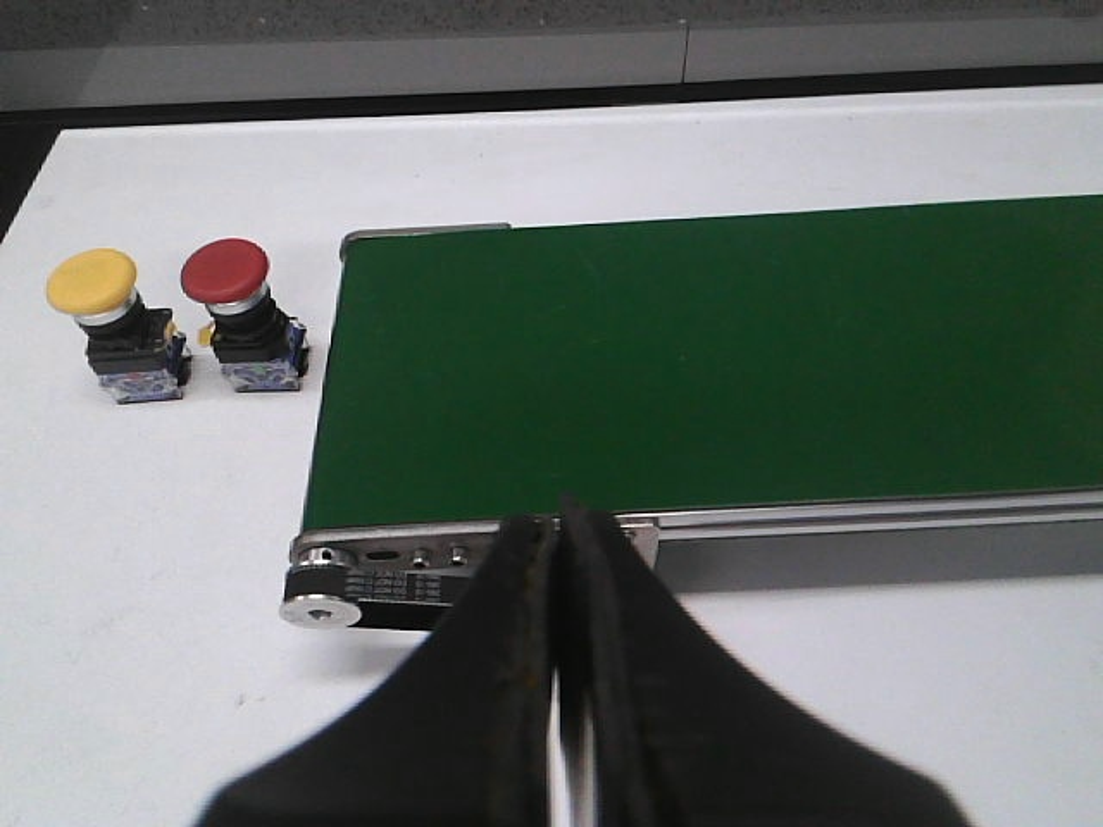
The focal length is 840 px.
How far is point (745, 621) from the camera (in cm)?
34.8
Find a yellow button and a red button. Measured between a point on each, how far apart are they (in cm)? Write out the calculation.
Yellow button: pixel (93, 283), depth ≈ 37.4 cm
Red button: pixel (224, 271), depth ≈ 37.6 cm
Gap in the image plane ≈ 5.7 cm
Depth gap = 37.6 - 37.4 = 0.2 cm
Distance = √(gap in the image plane² + depth gap²) = √(5.7² + 0.2²) = 5.7 cm
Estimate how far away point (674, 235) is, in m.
0.39
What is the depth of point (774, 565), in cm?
36.2
